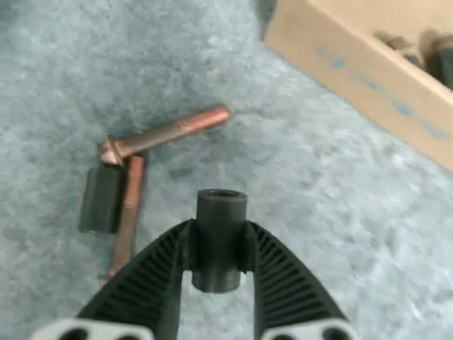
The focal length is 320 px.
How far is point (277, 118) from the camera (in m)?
0.194
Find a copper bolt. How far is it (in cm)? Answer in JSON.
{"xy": [114, 150], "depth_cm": 16.7}
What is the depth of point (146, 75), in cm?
19.0
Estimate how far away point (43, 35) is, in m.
0.187
